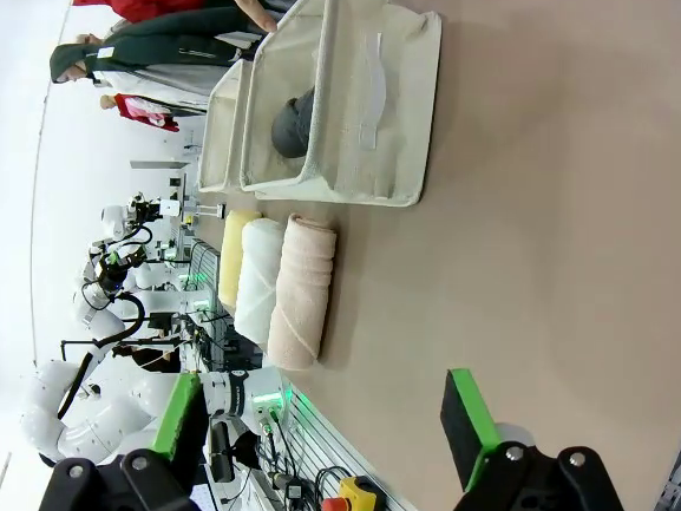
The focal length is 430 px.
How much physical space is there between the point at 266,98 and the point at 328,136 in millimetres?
283

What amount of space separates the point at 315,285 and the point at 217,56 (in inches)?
67.65

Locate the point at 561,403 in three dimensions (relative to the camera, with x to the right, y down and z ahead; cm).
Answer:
(15.9, 10.4, 26.7)

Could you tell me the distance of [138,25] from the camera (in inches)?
65.74

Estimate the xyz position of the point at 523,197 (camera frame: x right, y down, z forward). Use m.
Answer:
(0.144, -0.046, 0.315)

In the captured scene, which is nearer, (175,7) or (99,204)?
(175,7)

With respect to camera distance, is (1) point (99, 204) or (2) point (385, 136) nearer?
(2) point (385, 136)

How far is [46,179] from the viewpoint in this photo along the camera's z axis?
4.002 meters

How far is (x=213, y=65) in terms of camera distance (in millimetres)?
1881

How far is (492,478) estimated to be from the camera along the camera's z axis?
83 millimetres

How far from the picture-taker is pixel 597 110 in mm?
252

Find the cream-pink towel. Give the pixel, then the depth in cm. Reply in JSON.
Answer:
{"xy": [305, 293], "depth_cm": 56.2}

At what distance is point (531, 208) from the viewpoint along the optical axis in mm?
307

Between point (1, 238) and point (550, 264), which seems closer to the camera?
point (550, 264)

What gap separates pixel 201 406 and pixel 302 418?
97.1 centimetres

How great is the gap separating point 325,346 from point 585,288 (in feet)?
1.321

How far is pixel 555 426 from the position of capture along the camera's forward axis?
0.880ft

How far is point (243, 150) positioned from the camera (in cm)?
60.6
